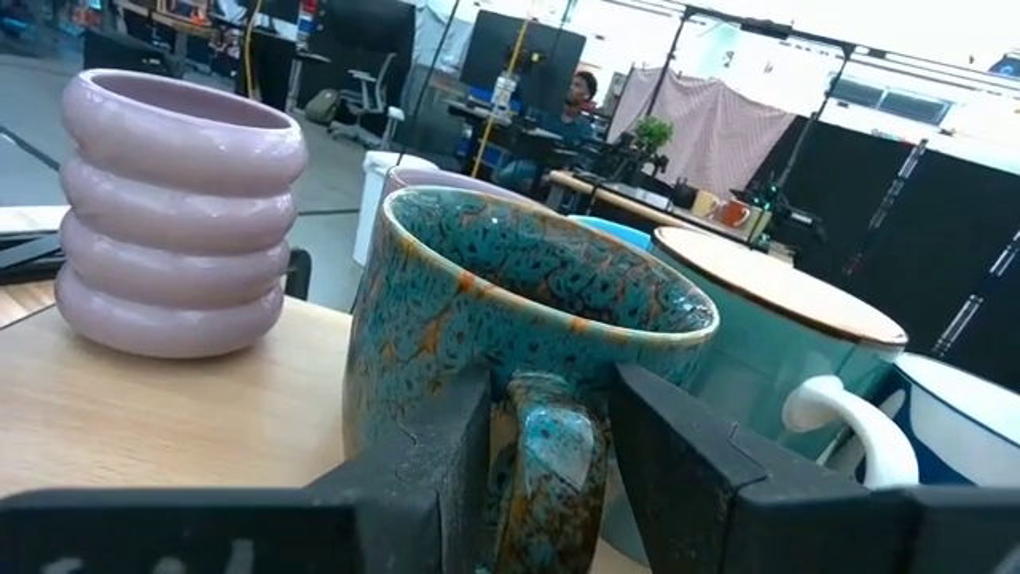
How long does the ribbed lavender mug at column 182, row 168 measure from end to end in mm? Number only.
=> 123
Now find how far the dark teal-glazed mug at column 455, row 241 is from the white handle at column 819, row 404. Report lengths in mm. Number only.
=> 126
